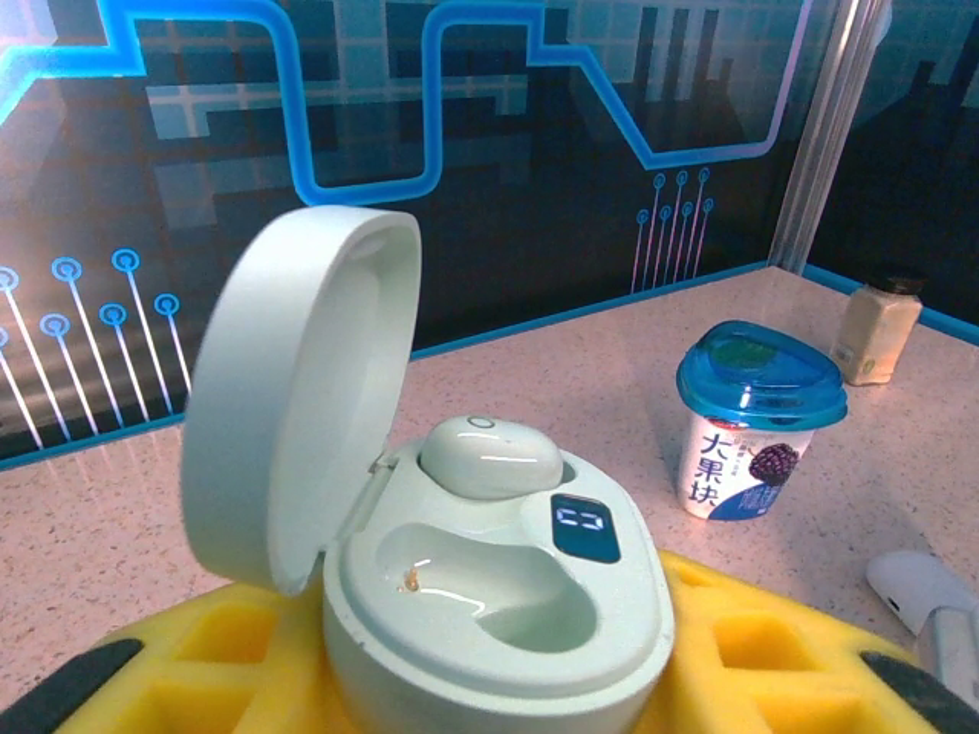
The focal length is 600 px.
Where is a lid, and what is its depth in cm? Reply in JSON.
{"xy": [269, 435], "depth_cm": 4.8}
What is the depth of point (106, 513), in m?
0.386
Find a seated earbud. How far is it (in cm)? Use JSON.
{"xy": [481, 457], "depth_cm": 8.1}
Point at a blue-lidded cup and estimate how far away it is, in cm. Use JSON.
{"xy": [759, 390], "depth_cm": 34.3}
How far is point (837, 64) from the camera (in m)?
0.715
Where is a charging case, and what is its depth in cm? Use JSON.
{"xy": [494, 615], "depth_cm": 6.7}
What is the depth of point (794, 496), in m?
0.419
